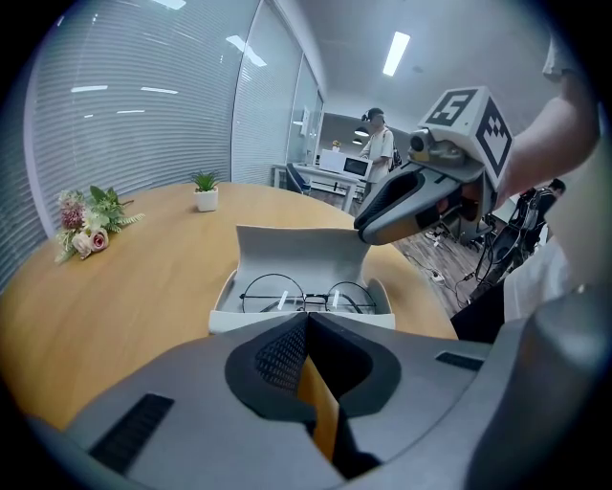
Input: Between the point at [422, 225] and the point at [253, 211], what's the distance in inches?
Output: 12.9 in.
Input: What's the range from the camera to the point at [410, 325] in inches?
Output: 5.4 in.
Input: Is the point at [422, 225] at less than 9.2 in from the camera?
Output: Yes.
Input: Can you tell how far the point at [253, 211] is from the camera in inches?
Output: 13.1 in.
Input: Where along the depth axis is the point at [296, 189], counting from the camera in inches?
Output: 37.7 in.
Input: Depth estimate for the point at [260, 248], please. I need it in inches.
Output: 6.3 in.
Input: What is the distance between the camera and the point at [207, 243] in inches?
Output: 8.0 in.
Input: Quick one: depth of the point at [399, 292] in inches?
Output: 7.2 in.
